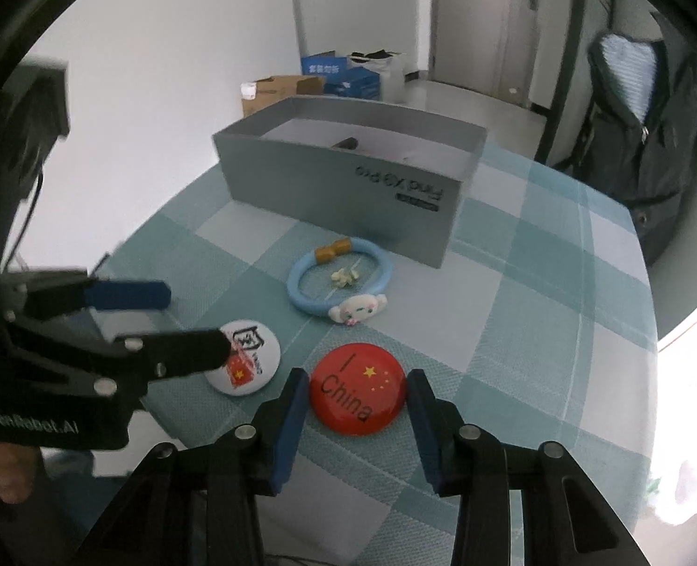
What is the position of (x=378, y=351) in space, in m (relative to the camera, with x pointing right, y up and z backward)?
(0.013, -0.030, -0.125)

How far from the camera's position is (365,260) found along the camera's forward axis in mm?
177

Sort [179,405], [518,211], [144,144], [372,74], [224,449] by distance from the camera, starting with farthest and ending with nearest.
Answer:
[372,74] → [144,144] → [518,211] → [179,405] → [224,449]

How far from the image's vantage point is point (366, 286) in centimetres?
16.4

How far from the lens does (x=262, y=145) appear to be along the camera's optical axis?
16.5 centimetres

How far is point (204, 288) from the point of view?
170 mm

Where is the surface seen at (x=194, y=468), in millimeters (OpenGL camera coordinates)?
(-43, -50, -59)

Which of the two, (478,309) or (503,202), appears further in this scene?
(503,202)

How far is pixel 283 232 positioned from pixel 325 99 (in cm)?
13.1

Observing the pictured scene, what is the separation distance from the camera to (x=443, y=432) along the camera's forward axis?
0.07 metres

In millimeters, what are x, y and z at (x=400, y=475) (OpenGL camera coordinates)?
(21, -80, -100)

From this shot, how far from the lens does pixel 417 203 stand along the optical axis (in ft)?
0.47

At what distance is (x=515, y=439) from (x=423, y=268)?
4.31 inches

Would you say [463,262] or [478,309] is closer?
[478,309]

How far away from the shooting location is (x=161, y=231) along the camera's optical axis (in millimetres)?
212

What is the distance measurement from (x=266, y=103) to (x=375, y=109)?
862 millimetres

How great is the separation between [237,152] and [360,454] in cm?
20.1

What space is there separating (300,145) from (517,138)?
1.61 metres

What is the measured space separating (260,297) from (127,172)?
0.93 m

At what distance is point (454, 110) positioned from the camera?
145.0cm

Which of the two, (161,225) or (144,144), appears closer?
(161,225)

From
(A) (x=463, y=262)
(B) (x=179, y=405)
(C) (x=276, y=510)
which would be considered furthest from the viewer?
(A) (x=463, y=262)

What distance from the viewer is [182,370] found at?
92 mm
